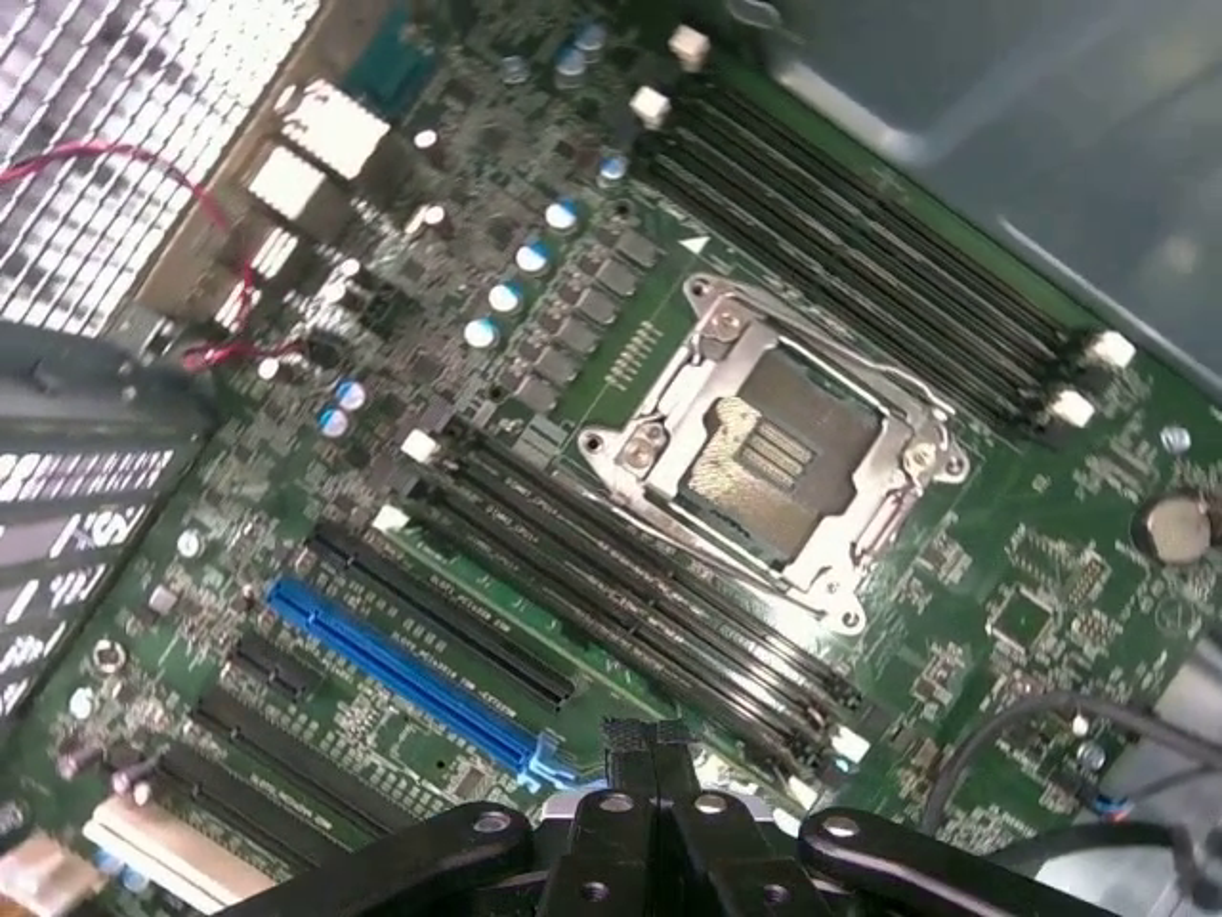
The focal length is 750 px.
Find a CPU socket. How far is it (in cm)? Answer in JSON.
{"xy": [778, 453], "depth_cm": 22.7}
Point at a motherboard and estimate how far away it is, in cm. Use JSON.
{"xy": [663, 419], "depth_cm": 22.2}
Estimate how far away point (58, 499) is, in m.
0.175
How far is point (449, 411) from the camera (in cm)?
20.8
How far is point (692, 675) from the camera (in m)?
0.227
